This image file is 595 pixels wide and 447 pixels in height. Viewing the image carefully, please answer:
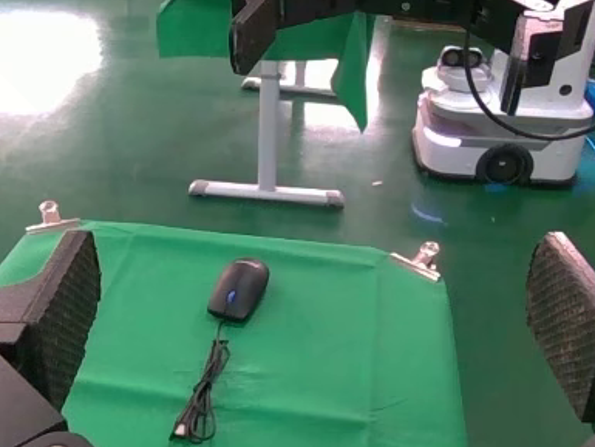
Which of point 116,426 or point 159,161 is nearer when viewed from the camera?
point 116,426

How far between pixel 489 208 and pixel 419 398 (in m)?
1.754

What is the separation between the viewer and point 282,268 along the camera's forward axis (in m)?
0.913

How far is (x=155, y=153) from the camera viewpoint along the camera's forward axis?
260.6cm

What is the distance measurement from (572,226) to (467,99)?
22.10 inches

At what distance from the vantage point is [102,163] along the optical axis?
2525 mm

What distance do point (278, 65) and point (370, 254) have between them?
1284 mm

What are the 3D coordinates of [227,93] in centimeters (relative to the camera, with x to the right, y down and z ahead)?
(-32.5, -60.3, 311.3)

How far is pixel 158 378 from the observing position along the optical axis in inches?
28.87

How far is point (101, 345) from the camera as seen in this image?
76.8cm

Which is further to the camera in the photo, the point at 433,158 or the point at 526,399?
the point at 433,158

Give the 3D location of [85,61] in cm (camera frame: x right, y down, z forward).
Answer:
(-107.7, -82.5, 336.8)

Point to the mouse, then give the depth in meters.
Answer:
(238,286), 0.825 meters

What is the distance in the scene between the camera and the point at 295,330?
0.811 meters

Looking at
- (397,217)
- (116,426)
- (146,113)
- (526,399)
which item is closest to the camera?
(116,426)

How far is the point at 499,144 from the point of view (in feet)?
7.868

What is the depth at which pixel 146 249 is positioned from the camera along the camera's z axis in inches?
36.30

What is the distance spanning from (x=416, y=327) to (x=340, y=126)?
213.0 cm
